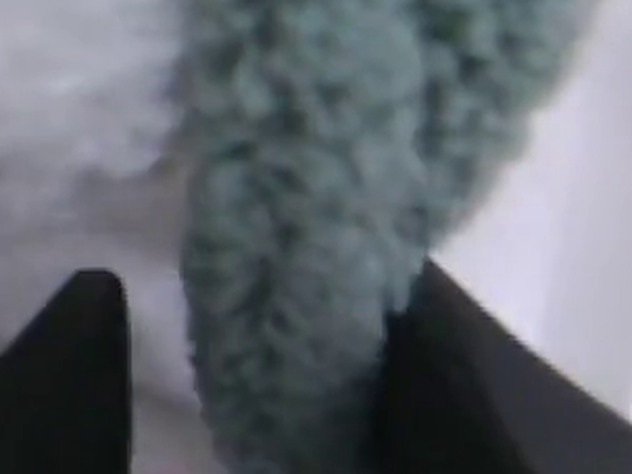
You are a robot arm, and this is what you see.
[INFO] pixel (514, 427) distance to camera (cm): 8.3
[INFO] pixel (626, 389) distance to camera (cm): 16.1
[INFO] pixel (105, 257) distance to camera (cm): 15.0
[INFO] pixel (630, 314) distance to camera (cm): 16.2
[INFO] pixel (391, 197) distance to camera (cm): 9.8
